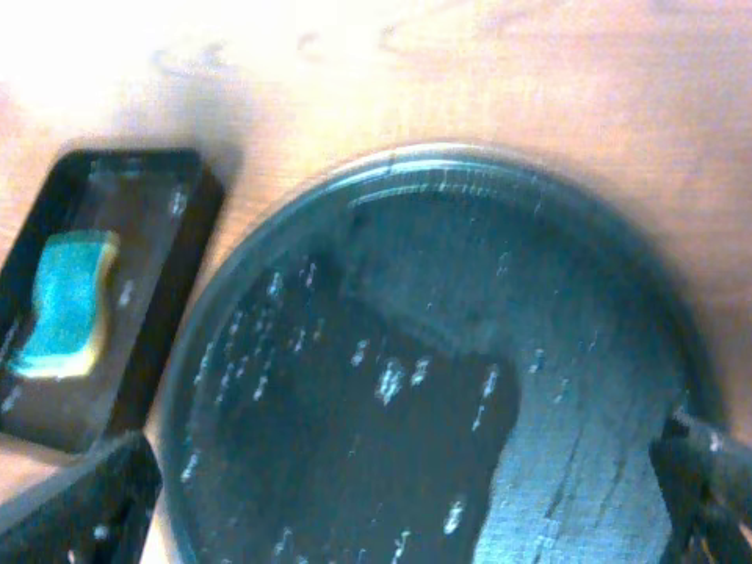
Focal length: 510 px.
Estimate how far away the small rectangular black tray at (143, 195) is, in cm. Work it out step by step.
Actual span: about 26.5 cm
Opposite edges: (32, 440), (135, 151)
Apparent span = sqrt((135 - 32)^2 + (440 - 151)^2) = 307 px
Distance = focal length * actual span / apparent span = 510 * 26.5 / 307 = 44.0 cm
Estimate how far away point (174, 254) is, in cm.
40.5
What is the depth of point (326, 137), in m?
0.452
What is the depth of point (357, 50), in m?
0.482
